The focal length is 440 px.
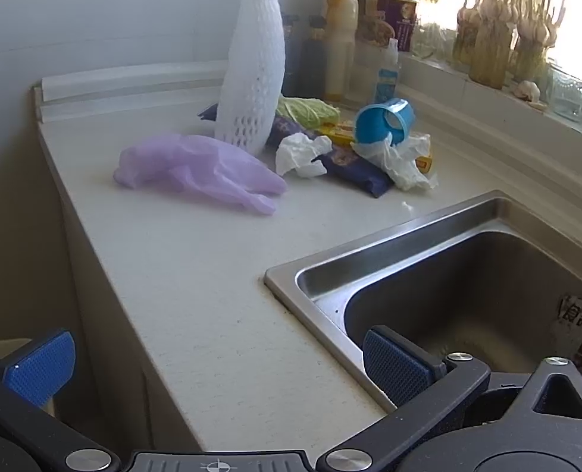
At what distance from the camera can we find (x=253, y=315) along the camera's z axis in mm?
294

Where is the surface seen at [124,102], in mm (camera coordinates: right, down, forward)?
(-236, -194, 590)

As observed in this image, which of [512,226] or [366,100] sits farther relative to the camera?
[366,100]

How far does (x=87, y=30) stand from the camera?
0.513m

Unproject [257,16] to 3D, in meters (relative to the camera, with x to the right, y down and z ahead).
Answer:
(-0.028, -0.216, 0.402)

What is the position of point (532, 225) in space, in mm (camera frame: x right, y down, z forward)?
(296, -12, 485)

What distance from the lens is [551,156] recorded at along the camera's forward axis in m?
0.526

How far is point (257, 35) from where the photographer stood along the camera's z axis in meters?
0.413

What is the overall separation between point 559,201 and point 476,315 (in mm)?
188

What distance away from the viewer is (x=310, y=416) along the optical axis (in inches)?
9.21

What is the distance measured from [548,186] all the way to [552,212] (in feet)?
0.151

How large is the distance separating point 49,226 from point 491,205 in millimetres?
632

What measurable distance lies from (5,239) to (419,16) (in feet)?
2.574

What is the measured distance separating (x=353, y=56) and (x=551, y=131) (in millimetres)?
355

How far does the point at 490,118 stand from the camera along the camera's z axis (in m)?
0.593

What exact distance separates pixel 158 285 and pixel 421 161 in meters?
0.367

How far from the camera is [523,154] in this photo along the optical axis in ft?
1.801

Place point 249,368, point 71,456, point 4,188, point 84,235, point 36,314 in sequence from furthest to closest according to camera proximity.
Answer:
point 36,314
point 4,188
point 84,235
point 249,368
point 71,456

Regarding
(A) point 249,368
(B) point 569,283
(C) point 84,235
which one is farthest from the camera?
(B) point 569,283

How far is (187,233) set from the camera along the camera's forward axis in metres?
0.361

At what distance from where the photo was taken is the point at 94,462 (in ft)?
0.175

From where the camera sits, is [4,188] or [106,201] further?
[4,188]
